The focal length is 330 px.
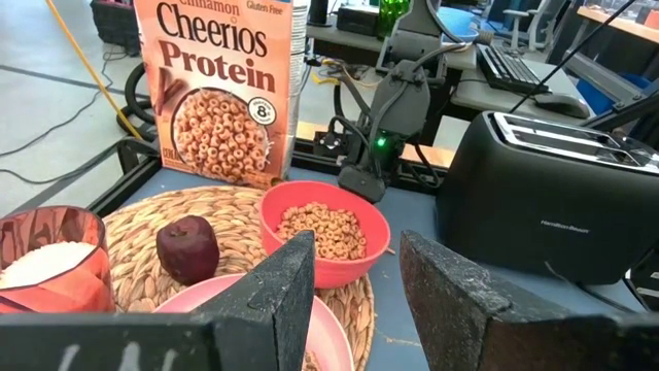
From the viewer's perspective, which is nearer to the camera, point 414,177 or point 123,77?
point 414,177

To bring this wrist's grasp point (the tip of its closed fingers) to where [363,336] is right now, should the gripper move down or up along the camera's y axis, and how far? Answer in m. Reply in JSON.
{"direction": "down", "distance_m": 0.135}

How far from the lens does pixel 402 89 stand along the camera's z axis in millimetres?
344

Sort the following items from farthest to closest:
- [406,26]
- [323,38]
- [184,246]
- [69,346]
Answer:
[323,38]
[406,26]
[184,246]
[69,346]

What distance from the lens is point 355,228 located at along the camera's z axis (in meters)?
0.412

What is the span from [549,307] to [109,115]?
9.205 feet

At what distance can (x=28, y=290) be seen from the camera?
8.84 inches

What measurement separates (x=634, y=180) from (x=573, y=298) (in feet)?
0.561

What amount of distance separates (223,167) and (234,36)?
19.4 cm

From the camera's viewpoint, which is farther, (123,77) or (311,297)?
(123,77)

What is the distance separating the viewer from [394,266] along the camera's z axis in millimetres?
438

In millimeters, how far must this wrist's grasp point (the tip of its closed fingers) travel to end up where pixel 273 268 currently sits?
41

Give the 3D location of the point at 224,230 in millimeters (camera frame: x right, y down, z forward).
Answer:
(-141, 55, 439)

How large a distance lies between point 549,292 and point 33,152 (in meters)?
2.488

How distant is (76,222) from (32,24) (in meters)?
4.849

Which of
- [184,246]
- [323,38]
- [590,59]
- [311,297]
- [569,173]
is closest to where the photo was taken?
[311,297]

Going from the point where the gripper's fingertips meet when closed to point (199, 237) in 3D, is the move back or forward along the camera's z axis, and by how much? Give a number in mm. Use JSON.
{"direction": "forward", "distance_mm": 224}

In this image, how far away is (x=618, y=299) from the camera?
0.437m

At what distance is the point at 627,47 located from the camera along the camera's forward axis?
7.419ft

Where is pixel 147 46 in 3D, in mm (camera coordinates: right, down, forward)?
(-245, -188, 439)

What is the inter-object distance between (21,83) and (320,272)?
332.7 centimetres

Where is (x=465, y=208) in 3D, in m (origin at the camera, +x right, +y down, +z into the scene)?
(0.172, 0.026, 0.427)

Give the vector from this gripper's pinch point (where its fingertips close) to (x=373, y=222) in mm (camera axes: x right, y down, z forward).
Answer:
(39, 21, 290)

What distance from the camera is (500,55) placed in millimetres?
1092

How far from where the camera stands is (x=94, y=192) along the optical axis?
1686mm

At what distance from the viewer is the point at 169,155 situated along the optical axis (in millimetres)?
522
